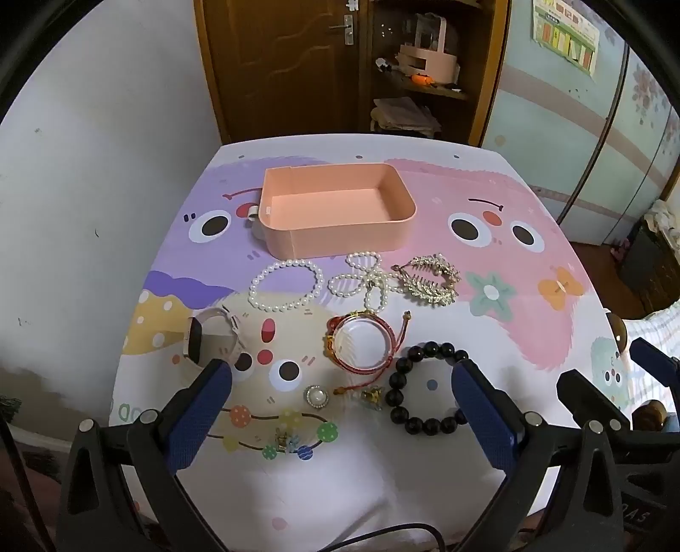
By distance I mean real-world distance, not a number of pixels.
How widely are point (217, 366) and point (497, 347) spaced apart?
0.25 metres

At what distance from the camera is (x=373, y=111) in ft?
3.83

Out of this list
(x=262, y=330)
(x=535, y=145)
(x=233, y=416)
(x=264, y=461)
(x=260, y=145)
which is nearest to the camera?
(x=264, y=461)

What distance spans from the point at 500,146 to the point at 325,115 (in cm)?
98.6

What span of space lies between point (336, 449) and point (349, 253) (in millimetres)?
201

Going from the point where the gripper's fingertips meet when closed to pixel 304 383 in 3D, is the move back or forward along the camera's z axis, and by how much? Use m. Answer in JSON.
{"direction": "forward", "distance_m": 0.083}

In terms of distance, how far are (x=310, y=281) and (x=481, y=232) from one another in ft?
0.80

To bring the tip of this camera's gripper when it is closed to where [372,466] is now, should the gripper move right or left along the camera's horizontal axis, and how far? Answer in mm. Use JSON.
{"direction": "right", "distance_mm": 28}

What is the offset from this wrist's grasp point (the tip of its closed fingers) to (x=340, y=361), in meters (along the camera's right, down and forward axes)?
(0.002, 0.029, 0.092)

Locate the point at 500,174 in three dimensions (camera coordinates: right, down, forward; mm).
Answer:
(334, -234, 426)

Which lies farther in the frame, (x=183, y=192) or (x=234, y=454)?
(x=183, y=192)

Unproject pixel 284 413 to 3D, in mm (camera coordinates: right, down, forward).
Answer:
(-45, 105, 198)

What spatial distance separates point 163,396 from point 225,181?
0.34m

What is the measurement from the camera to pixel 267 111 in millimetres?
1237

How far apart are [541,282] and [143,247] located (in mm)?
1122

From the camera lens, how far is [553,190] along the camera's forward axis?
942 millimetres

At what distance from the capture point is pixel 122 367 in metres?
0.21

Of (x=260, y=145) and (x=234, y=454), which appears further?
(x=260, y=145)

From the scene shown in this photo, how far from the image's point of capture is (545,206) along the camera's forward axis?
1036 millimetres

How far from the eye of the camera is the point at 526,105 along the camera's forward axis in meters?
0.62

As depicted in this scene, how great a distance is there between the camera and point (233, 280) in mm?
273

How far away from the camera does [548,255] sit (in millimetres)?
302

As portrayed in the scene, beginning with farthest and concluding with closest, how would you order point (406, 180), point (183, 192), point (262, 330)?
point (183, 192) > point (406, 180) > point (262, 330)

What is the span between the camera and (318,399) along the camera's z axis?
0.20 m

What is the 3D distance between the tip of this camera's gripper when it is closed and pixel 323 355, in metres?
0.10

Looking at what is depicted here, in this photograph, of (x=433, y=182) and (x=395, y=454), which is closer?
(x=395, y=454)

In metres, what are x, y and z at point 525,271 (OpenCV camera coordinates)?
(0.249, -0.023, 0.284)
